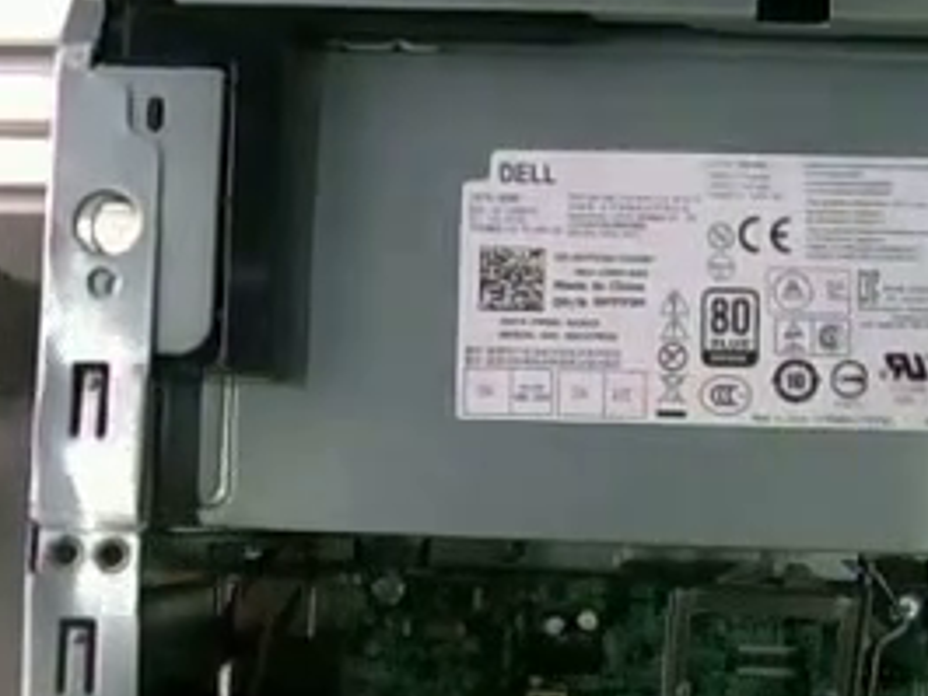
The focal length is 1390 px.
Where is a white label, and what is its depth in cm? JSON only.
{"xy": [691, 292], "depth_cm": 21.5}
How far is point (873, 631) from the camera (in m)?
0.35
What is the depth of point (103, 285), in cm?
20.5
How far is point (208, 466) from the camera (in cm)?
21.6
